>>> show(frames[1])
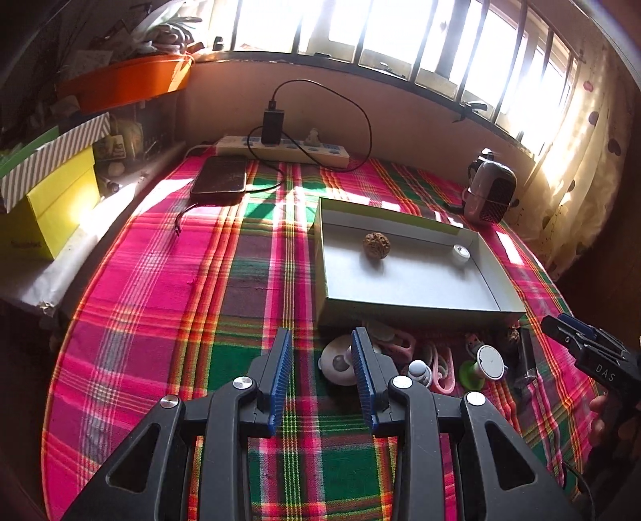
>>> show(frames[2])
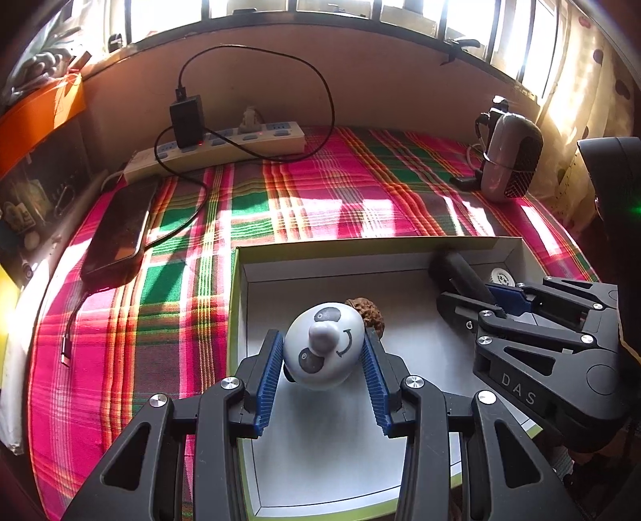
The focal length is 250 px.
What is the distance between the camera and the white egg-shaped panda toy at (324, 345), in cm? Around 10.1 cm.
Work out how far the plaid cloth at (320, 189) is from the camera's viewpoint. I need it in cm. Roughly 24.6 cm.
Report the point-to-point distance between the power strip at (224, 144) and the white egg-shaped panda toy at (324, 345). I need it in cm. I get 27.8 cm.
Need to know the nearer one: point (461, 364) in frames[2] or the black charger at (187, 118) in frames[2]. Point (461, 364) in frames[2] is closer.
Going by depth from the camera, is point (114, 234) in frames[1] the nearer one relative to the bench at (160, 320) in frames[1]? no
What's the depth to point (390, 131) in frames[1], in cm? Roughly 50.7 cm from the viewpoint.
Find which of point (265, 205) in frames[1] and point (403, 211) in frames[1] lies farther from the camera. It's point (403, 211) in frames[1].
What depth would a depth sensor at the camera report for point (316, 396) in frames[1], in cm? Roughly 15.6 cm from the viewpoint.
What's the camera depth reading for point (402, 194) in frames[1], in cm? It's 42.6 cm away.
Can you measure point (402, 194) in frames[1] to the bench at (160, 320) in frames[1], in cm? 42.5 cm or so.
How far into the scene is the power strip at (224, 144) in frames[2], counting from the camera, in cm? 26.3 cm or so.
